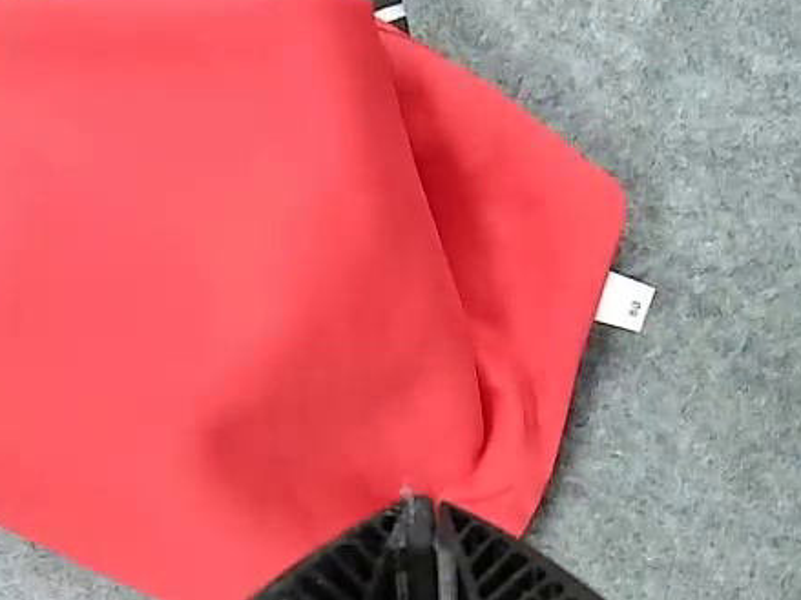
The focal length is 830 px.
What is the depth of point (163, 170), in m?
0.186
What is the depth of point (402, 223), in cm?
20.4
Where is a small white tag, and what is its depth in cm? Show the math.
Location: (628, 298)
Edges: (601, 295), (648, 311)
Apparent size = √((648 − 601)² + (311 − 295)²) = 50 px
Physical size ≈ 1.5 cm
Depth = focal length × physical size ÷ apparent size = 830 × 1.5 ÷ 50 = 24.9 cm
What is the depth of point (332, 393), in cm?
20.7
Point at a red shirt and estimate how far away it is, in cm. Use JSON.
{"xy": [179, 268], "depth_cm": 18.6}
